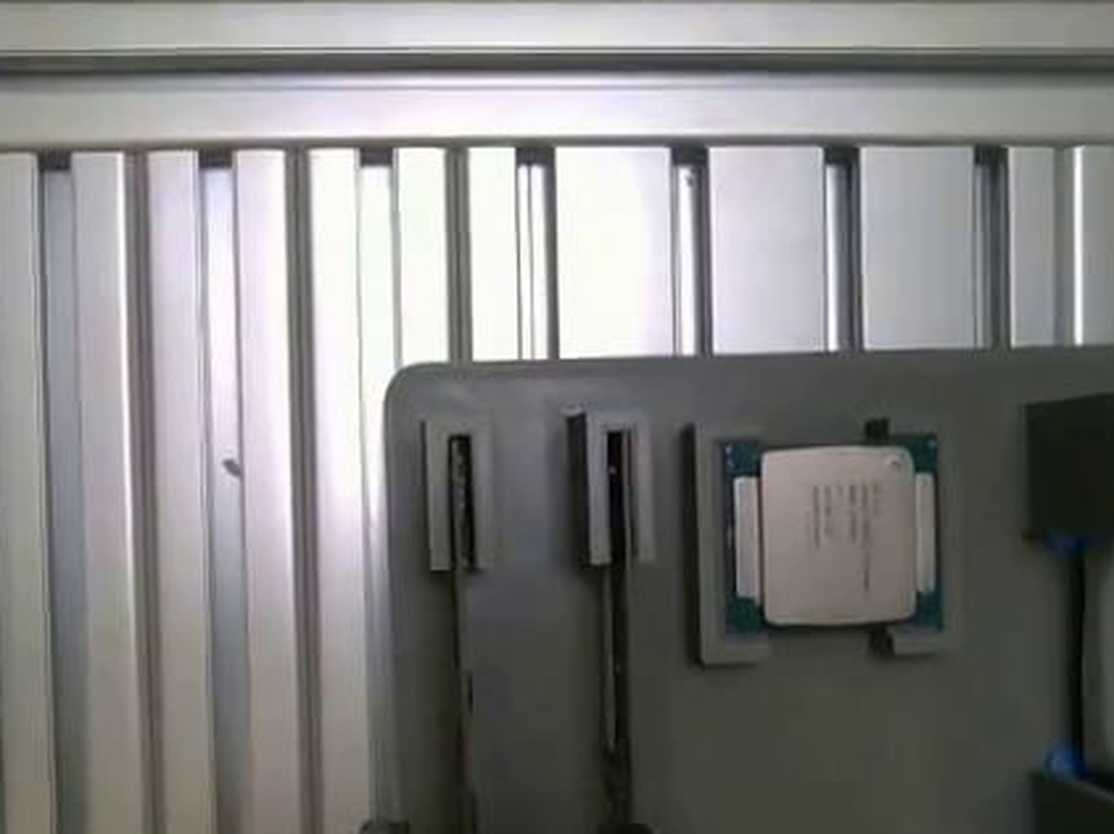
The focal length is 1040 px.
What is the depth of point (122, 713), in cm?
26.0
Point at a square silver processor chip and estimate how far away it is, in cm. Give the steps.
Position in the image: (838, 508)
Endpoints: (841, 446), (846, 623)
Span in the image = √((846 - 841)² + (623 - 446)²) = 177 px
Physical span ≈ 4.2 cm
Depth = focal length × physical span / span in the image = 1040 × 4.2 / 177 = 24.7 cm
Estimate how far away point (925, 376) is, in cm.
26.0
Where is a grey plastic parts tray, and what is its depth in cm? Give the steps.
Position in the image: (832, 777)
Endpoints: (394, 730), (1069, 714)
Span in the image = √((1069 - 394)² + (730 - 714)²) = 675 px
Physical span ≈ 17.2 cm
Depth = focal length × physical span / span in the image = 1040 × 17.2 / 675 = 26.5 cm
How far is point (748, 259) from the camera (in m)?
0.26
